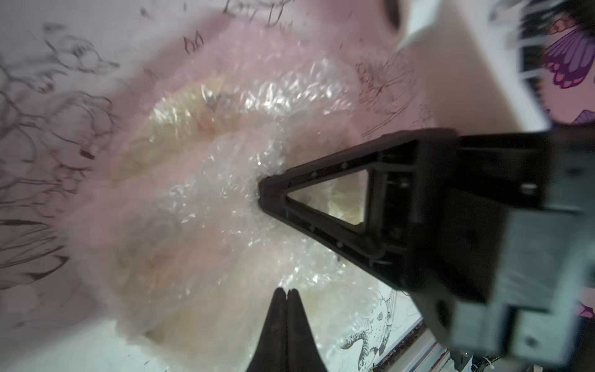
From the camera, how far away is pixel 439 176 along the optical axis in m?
0.082

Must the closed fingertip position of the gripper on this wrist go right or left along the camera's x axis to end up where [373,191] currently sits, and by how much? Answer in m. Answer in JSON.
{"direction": "right", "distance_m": 0.041}

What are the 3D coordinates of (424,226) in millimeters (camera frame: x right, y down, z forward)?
(56, 17, 86)

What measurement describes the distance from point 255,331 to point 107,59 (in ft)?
0.496

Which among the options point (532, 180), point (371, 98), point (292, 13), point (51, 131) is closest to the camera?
point (532, 180)

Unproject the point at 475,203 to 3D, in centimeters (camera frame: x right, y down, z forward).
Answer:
(6.2, 0.6, 6.9)

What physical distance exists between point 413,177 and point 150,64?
13.3 centimetres

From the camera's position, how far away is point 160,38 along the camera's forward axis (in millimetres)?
106

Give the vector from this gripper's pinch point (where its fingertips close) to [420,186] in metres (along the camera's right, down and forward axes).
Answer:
(0.052, -0.049, -0.012)

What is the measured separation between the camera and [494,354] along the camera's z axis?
2.65 inches

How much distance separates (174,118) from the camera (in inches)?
4.25

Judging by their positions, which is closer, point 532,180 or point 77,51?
point 532,180

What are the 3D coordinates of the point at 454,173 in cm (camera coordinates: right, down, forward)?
(6.6, -0.3, 8.3)

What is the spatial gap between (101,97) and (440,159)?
5.91 inches

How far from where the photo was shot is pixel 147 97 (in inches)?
4.12

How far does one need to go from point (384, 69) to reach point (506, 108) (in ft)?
0.434

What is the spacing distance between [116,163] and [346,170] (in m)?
0.111

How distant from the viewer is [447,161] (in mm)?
81

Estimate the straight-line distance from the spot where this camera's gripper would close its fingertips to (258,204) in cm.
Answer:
4.8

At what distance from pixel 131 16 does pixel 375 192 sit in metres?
0.141

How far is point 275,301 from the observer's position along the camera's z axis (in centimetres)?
8.3

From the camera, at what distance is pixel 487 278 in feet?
0.214

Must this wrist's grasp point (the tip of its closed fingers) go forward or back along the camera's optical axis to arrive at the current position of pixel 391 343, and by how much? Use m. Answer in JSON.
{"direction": "forward", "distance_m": 0.133}

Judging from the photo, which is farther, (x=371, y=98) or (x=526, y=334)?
(x=371, y=98)

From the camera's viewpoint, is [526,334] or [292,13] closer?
[526,334]

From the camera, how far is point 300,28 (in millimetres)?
143

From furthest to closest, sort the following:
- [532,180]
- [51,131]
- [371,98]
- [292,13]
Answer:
[371,98]
[292,13]
[51,131]
[532,180]
